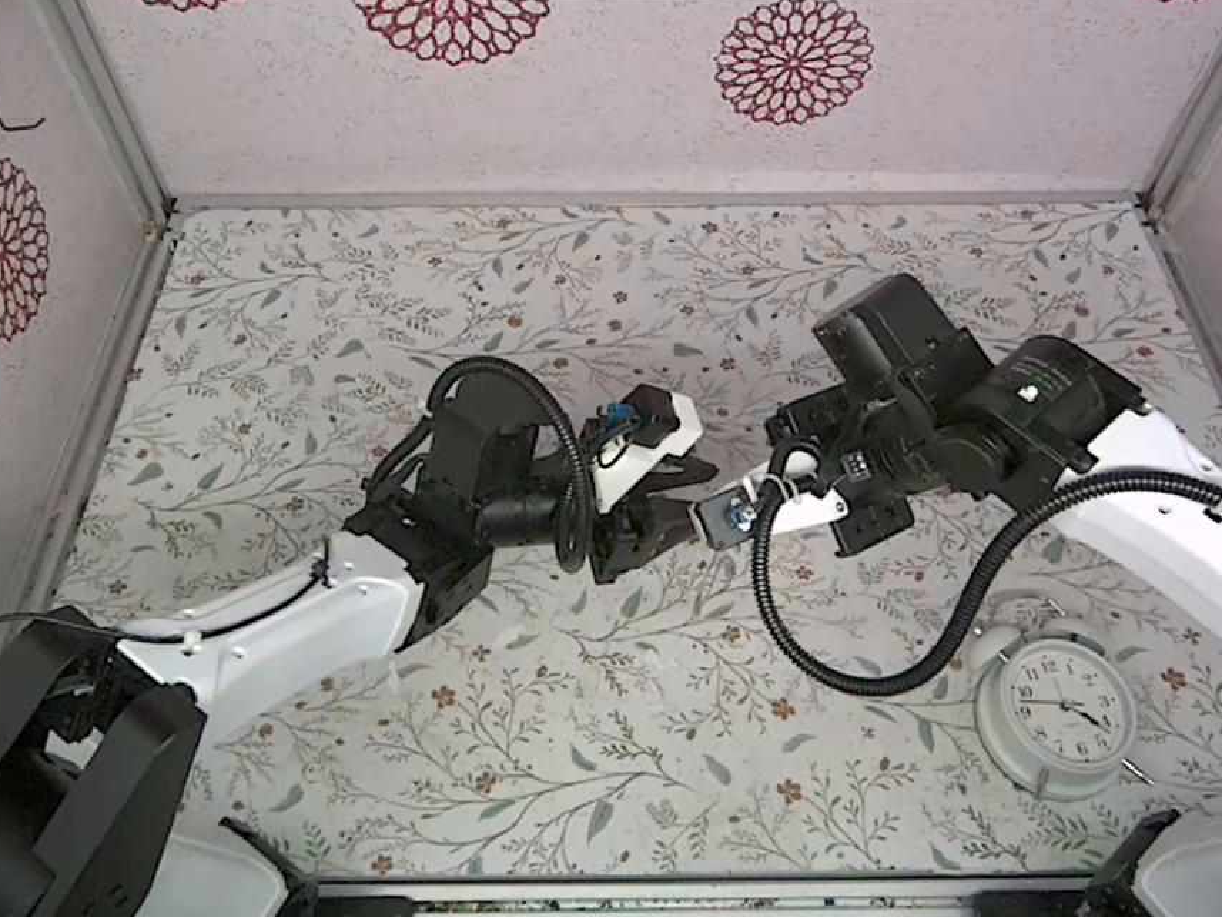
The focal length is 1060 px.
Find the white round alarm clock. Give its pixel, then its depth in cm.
(1055, 716), 82.6 cm
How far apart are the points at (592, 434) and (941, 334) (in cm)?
26.8
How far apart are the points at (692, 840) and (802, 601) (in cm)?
22.0
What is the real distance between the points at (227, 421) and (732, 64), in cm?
64.2
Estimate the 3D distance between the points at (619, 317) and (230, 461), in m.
0.415
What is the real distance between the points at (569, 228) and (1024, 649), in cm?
63.8
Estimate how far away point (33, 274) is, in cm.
103.7
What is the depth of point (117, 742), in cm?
43.6
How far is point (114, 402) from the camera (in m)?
1.077
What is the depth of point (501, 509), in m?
0.698
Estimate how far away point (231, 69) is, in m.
1.144
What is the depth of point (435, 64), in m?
1.140
